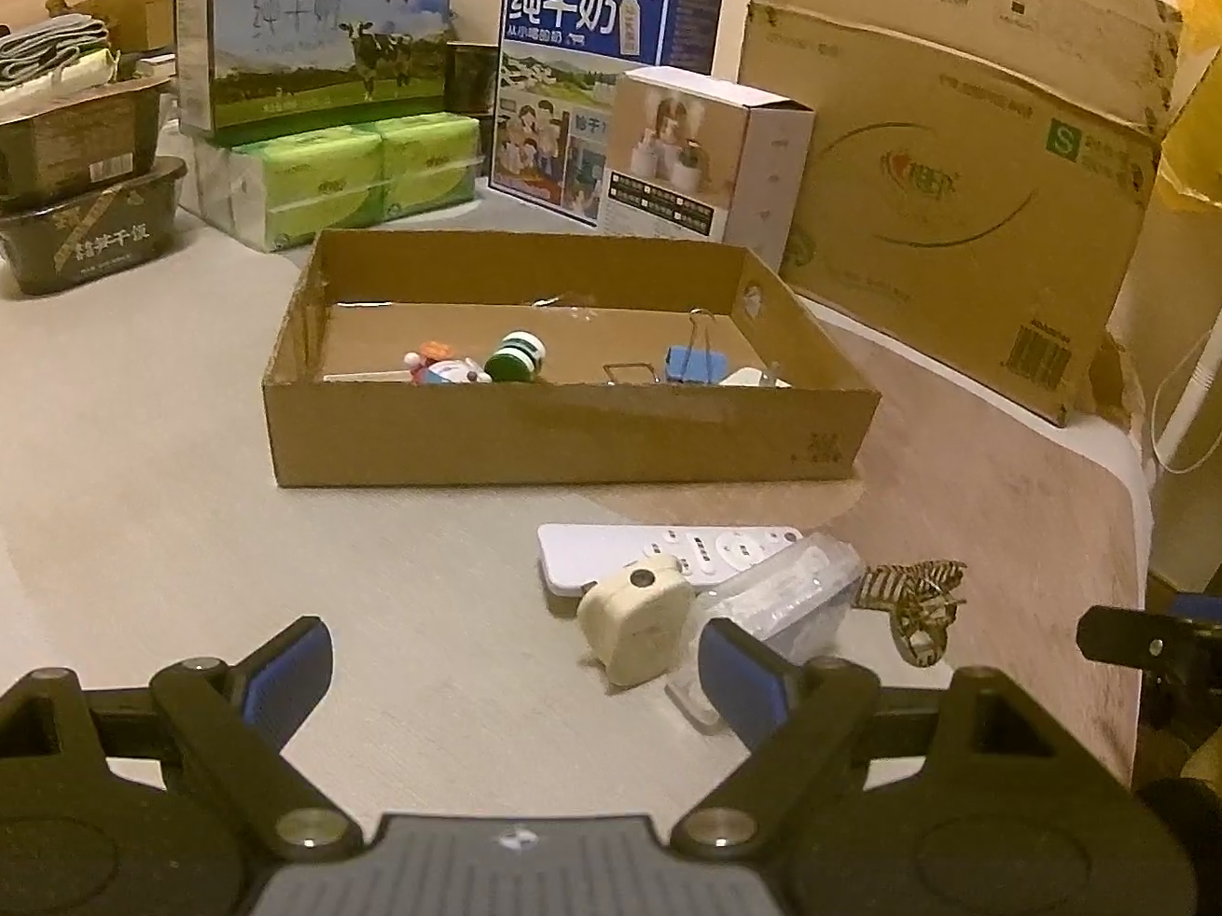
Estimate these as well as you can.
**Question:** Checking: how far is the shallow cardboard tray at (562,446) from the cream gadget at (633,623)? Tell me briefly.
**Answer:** Straight line: 120 mm.

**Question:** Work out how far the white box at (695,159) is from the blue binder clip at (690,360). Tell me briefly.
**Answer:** roughly 176 mm

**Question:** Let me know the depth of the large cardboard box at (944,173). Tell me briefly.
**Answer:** The depth is 464 mm.

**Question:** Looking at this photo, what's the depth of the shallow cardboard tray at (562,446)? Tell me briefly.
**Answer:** I'd say 346 mm.

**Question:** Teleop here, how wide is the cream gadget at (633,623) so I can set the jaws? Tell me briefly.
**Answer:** Looks like 45 mm.

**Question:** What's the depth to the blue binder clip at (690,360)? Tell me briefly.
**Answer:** 453 mm from the camera.

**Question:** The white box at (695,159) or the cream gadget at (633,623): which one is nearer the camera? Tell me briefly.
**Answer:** It's the cream gadget.

